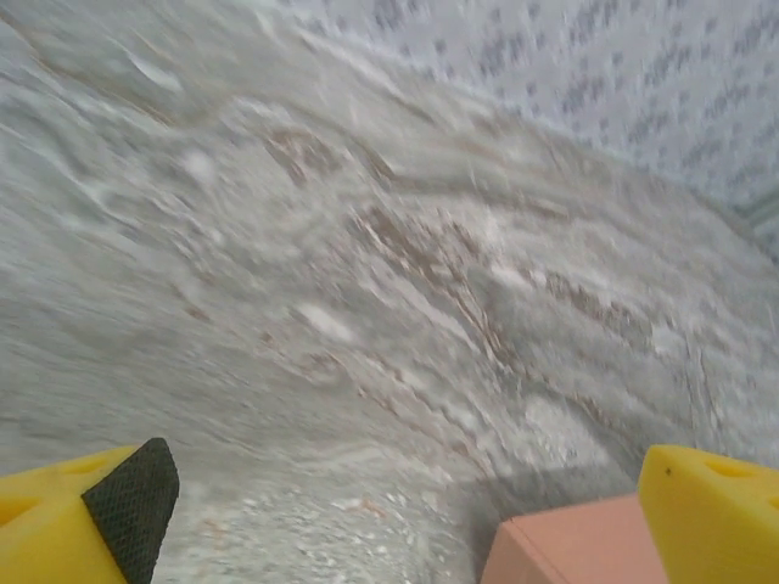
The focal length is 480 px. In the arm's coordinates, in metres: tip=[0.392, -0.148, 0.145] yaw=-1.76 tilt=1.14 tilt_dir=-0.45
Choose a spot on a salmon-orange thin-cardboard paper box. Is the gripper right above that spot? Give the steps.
Salmon-orange thin-cardboard paper box: at (593, 542)
Spot straight below the gripper: (239, 550)
Error right in the picture ≈ 0.143 m
Error up in the picture ≈ 0.008 m
Picture right, in the arm's axes = (cos(yaw), sin(yaw)) = (cos(-1.76), sin(-1.76)) = (-0.188, -0.982)
Picture up, in the arm's axes = (-sin(yaw), cos(yaw)) = (0.982, -0.188)
Move = error right · picture right + error up · picture up = 0.143 · (-0.188, -0.982) + 0.008 · (0.982, -0.188) = (-0.019, -0.142) m
Goal = tip + move = (0.392, -0.148) + (-0.019, -0.142) = (0.373, -0.290) m
Length of the move = √((-0.019)² + (-0.142)²) = 0.143 m
Lined up (within 0.02 m)? 0.143 ≥ 0.02, so no
